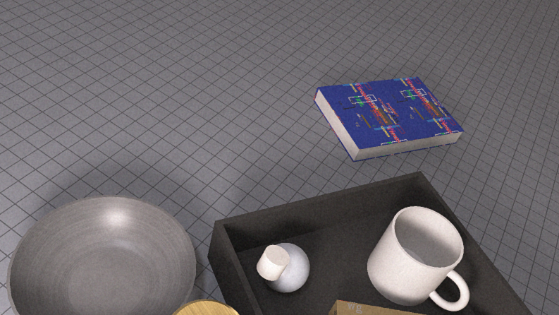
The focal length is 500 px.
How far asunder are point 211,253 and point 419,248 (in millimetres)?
276

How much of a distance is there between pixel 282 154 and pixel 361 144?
12.3 centimetres

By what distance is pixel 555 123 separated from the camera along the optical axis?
38.60 inches

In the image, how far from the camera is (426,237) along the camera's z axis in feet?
2.136

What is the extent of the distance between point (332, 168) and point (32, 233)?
416mm

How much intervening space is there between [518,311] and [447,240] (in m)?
0.108

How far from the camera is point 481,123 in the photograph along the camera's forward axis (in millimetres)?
927

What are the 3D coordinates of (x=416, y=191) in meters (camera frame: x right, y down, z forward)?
(0.189, 0.046, 0.695)

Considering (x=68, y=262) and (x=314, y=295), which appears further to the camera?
(x=314, y=295)

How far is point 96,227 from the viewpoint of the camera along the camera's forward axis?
585 mm

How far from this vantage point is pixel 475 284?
62.7 cm

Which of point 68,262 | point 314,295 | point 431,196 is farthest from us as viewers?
point 431,196

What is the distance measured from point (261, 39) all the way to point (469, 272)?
562 millimetres

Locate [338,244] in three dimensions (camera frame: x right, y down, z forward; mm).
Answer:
(77, 115, 664)

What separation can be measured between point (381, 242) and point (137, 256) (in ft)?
0.956

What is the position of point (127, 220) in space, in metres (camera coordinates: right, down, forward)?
(-0.179, 0.074, 0.593)

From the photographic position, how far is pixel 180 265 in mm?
564

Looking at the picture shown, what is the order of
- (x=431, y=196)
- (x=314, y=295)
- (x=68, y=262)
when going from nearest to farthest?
1. (x=68, y=262)
2. (x=314, y=295)
3. (x=431, y=196)

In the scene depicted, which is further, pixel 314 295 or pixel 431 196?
pixel 431 196

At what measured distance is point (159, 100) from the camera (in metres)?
0.781

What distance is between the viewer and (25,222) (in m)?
0.591

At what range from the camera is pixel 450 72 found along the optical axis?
3.365 feet
